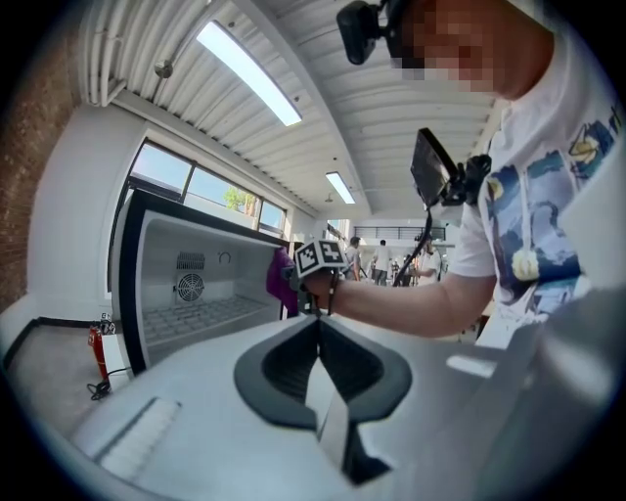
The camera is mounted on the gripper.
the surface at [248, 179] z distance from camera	247 cm
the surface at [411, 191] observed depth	253 cm
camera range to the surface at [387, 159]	186 cm
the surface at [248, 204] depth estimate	292 cm
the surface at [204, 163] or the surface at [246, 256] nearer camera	the surface at [246, 256]
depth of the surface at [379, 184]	257 cm
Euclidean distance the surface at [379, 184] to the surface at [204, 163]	305 cm
